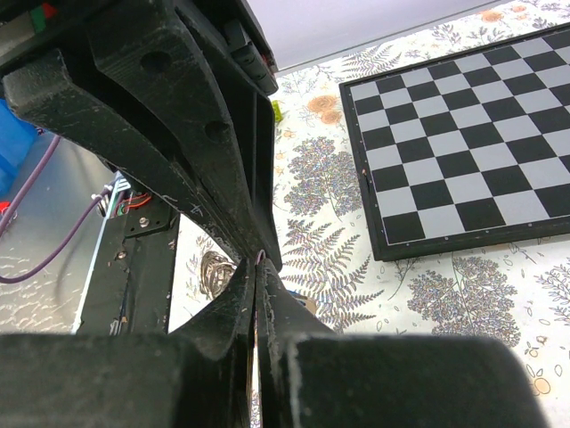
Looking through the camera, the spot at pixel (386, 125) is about 500 mm away.
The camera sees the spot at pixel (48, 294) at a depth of 496 mm.
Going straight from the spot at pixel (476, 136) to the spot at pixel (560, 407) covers 276 mm.
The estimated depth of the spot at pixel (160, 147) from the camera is 123 mm.
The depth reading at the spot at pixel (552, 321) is 326 mm.
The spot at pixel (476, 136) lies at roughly 446 mm from the camera.
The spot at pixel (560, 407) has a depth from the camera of 289 mm.
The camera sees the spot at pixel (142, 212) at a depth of 544 mm.
